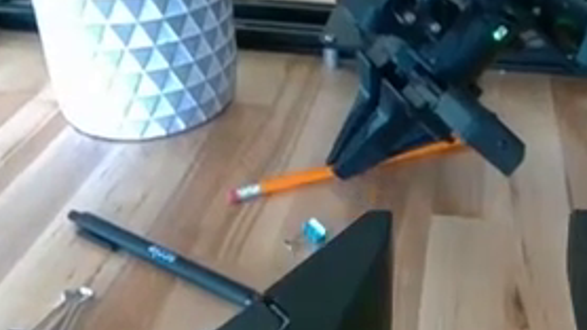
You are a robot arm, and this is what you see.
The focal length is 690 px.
The range from the camera to point (383, 96) is 39.9 centimetres.
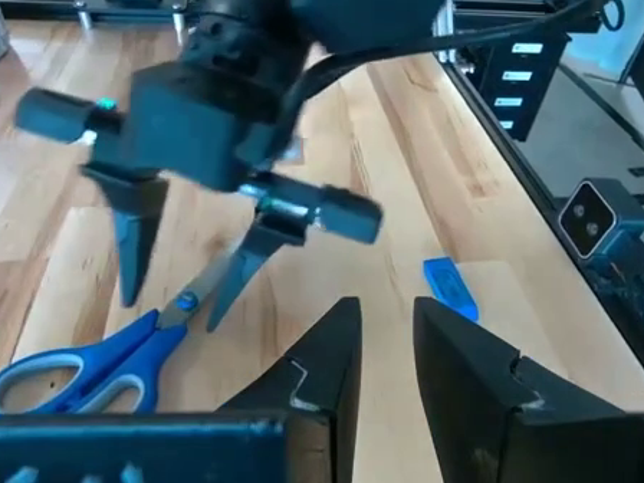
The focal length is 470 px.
The range from the camera to point (558, 314) is 29.8 centimetres.
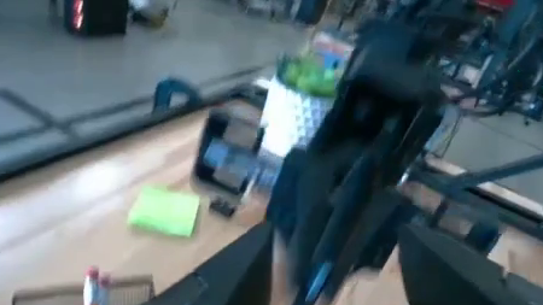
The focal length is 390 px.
The range from the camera to point (93, 0) is 339.2 centimetres.
